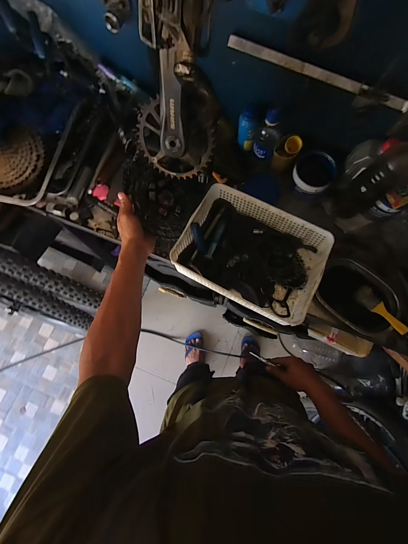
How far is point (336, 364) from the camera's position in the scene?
1.297 metres

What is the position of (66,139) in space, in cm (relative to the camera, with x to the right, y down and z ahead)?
(-34.5, -33.5, 65.5)

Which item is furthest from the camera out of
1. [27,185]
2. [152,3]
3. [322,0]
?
[27,185]

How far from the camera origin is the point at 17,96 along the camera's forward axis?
670mm

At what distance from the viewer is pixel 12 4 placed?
603 mm

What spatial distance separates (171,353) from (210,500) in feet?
4.141

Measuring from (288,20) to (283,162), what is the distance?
270 mm

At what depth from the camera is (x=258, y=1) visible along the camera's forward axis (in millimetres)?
413

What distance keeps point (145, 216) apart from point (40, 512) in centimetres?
49.7

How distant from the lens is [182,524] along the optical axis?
0.185m

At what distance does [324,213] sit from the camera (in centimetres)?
68.7

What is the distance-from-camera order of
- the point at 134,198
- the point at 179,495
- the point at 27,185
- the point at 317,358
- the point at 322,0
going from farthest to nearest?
the point at 317,358, the point at 27,185, the point at 134,198, the point at 322,0, the point at 179,495

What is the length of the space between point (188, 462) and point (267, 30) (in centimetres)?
67.2

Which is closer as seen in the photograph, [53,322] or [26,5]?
[26,5]

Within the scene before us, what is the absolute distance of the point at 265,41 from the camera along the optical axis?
471 millimetres

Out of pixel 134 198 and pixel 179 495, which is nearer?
pixel 179 495

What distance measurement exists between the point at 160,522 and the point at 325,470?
163 mm

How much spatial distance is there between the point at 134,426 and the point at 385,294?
2.082ft

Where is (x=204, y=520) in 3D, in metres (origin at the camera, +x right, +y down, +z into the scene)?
(0.001, 0.190, 0.188)

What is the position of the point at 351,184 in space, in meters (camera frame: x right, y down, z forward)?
(0.363, -0.213, 0.590)

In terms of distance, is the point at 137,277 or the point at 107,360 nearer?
the point at 107,360

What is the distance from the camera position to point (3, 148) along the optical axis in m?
0.622

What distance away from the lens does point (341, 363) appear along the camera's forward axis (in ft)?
4.195
